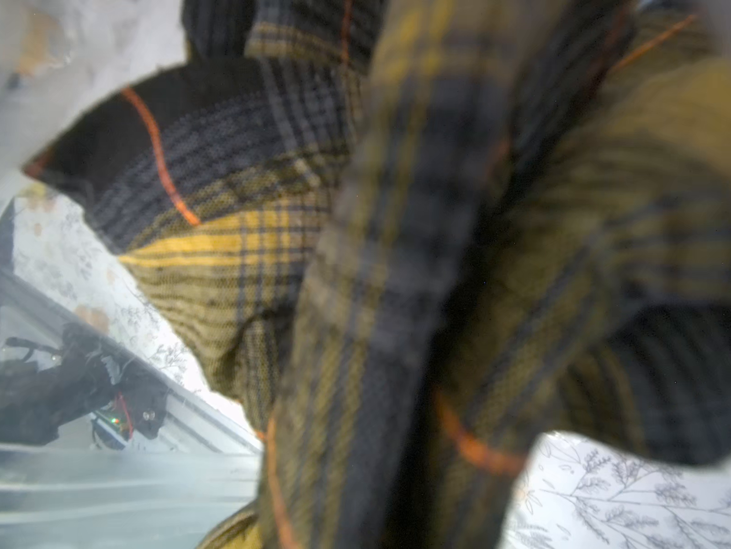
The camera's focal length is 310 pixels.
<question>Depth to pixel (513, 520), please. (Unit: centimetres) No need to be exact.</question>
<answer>About 23cm from the camera.</answer>
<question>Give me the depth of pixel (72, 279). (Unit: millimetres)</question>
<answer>Somewhere near 381mm.</answer>
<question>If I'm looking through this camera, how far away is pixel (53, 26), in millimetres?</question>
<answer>Maybe 337mm.</answer>
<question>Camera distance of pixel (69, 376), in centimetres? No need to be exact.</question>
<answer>33cm, roughly.</answer>
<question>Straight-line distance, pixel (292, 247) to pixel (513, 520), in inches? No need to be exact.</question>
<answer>Roughly 10in in a straight line.</answer>
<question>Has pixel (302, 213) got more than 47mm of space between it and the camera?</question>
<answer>Yes</answer>
